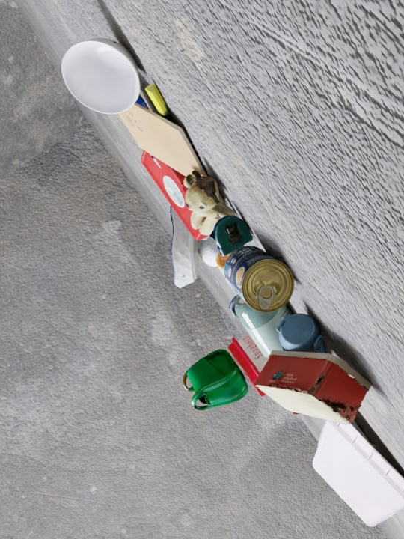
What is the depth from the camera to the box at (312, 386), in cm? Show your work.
Edge pixels: (266, 360), (360, 406)
Real size parallel to the image plane ≈ 14.8 cm
Size in the image = √((360 − 266)² + (406 − 360)²) = 105 px
Focal length ≈ 690 px
Depth = focal length × real size ÷ size in the image = 690 × 14.8 ÷ 105 = 97.3 cm
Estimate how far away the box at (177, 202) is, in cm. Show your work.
Edge pixels: (145, 151), (203, 239)
Real size parallel to the image plane ≈ 18.6 cm
Size in the image = √((203 − 145)² + (239 − 151)²) = 105 px
Depth = focal length × real size ÷ size in the image = 690 × 18.6 ÷ 105 = 122.2 cm
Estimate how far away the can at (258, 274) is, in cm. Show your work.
Edge pixels: (237, 248), (284, 306)
Real size parallel to the image plane ≈ 10.6 cm
Size in the image = √((284 − 237)² + (306 − 248)²) = 75 px
Depth = focal length × real size ÷ size in the image = 690 × 10.6 ÷ 75 = 97.5 cm
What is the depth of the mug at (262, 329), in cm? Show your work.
Edge pixels: (230, 302), (287, 314)
Real size parallel to the image plane ≈ 10.1 cm
Size in the image = √((287 − 230)² + (314 − 302)²) = 58 px
Depth = focal length × real size ÷ size in the image = 690 × 10.1 ÷ 58 = 120.2 cm
